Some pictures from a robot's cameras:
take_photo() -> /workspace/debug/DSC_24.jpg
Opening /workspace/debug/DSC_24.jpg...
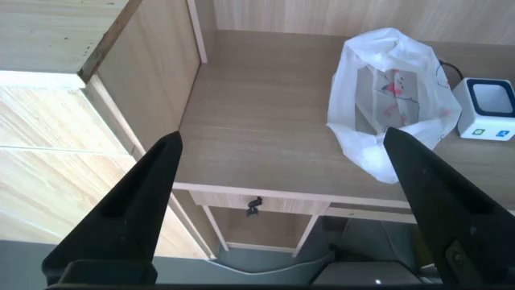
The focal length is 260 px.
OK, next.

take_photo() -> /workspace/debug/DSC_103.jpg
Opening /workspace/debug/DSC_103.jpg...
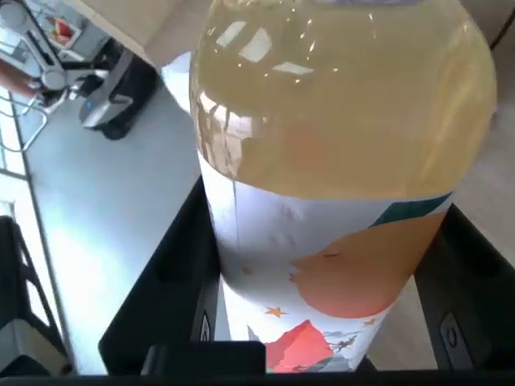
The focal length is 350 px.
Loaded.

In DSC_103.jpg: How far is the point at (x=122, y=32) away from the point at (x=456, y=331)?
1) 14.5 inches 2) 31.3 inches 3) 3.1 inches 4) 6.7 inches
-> 2
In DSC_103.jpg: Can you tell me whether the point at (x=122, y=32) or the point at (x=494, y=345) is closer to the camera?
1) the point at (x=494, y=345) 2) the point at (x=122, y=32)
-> 1
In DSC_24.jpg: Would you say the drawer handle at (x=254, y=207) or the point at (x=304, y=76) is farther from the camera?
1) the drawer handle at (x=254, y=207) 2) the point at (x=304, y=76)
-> 2
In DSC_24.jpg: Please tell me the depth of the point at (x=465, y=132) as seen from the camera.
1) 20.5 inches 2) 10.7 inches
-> 1
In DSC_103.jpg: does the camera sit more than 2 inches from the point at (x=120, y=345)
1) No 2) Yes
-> 2
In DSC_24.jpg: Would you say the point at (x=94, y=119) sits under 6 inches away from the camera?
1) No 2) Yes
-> 1
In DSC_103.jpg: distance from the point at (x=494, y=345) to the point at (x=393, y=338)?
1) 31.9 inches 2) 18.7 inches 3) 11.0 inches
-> 3
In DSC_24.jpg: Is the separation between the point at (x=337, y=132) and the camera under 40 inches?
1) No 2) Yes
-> 2
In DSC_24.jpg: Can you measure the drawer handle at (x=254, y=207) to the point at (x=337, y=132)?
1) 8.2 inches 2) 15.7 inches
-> 1
